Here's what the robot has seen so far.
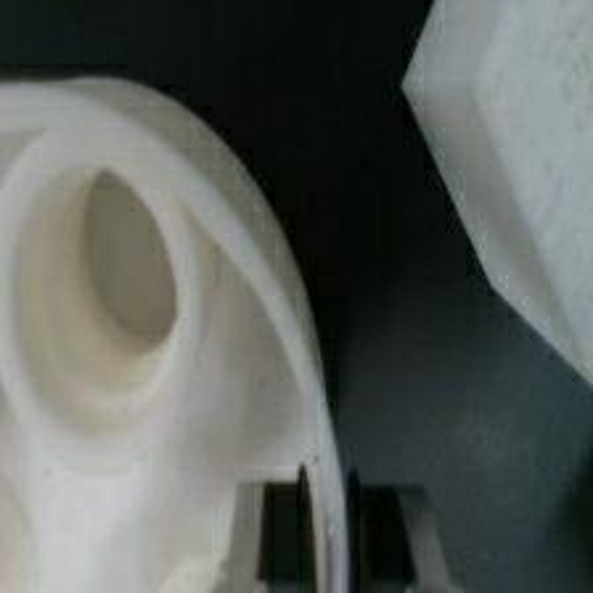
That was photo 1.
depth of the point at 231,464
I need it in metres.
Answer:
about 0.114 metres
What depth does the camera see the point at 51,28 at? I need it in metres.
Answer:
about 0.087 metres
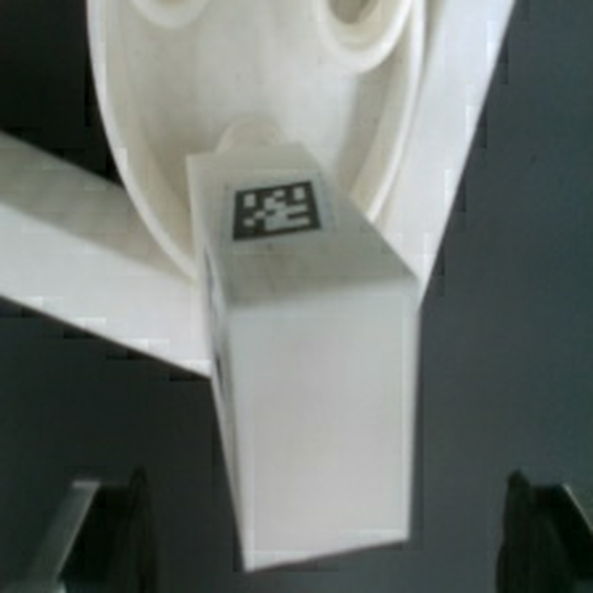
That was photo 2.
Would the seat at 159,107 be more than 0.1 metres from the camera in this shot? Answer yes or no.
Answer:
yes
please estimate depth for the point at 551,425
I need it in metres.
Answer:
about 0.216 metres
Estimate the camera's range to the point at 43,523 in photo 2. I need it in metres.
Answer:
about 0.216 metres
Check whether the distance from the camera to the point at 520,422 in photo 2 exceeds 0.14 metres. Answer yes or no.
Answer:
yes
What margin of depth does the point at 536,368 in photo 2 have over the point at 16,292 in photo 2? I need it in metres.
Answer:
about 0.059 metres
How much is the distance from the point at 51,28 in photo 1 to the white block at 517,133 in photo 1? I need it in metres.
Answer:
about 0.089 metres
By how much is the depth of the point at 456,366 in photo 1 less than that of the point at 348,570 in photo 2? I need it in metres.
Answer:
0.134 metres
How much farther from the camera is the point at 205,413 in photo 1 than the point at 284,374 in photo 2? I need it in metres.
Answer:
0.035 metres
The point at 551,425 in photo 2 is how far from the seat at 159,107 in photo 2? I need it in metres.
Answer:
about 0.206 metres
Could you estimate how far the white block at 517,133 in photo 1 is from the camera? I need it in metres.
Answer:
about 0.060 metres
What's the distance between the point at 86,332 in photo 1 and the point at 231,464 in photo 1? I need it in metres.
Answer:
about 0.042 metres
